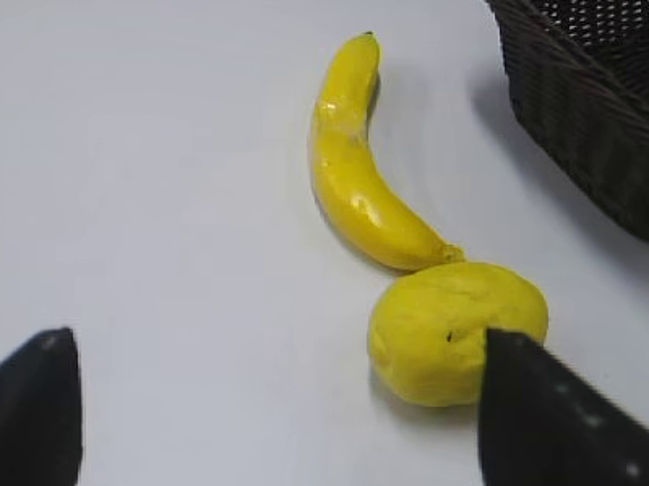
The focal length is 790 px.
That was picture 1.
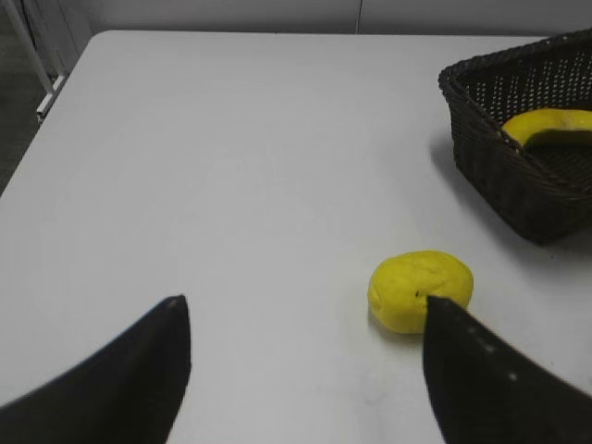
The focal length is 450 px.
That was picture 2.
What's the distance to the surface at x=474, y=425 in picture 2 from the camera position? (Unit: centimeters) The depth of the surface at x=474, y=425 in picture 2 is 8.9 cm.
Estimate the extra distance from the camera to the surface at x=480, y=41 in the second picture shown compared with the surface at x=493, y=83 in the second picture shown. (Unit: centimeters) The additional distance from the camera to the surface at x=480, y=41 in the second picture shown, beyond the surface at x=493, y=83 in the second picture shown, is 20.6 cm.
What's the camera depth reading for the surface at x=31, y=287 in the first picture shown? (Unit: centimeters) The surface at x=31, y=287 in the first picture shown appears at a camera distance of 42.6 cm.
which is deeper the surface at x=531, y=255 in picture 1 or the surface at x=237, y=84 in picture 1 Measured from the camera, the farther of the surface at x=531, y=255 in picture 1 and the surface at x=237, y=84 in picture 1 is the surface at x=237, y=84 in picture 1.
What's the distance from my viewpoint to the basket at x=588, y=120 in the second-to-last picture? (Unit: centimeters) Measured from the camera, the basket at x=588, y=120 in the second-to-last picture is 42.0 cm away.
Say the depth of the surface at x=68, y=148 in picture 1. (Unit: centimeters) The surface at x=68, y=148 in picture 1 sits 49.4 cm from the camera.
